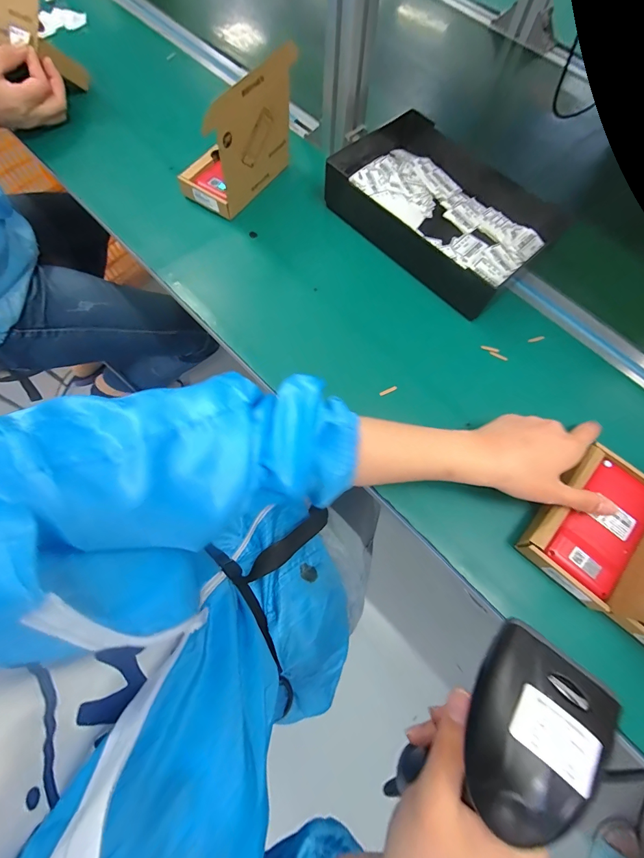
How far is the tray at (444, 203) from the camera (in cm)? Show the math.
Endpoints: (352, 142), (516, 273)
Real size: about 26.5 cm
Size in pixels = sqrt((516 - 352)^2 + (273 - 142)^2) = 210 px
Focal length: about 360 px
Depth = focal length * real size / size in pixels = 360 * 26.5 / 210 = 45.4 cm
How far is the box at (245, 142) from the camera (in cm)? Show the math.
Endpoints: (294, 44), (210, 211)
Real size: about 22.4 cm
Size in pixels = sqrt((294 - 210)^2 + (211 - 44)^2) = 187 px
Depth = focal length * real size / size in pixels = 360 * 22.4 / 187 = 43.1 cm
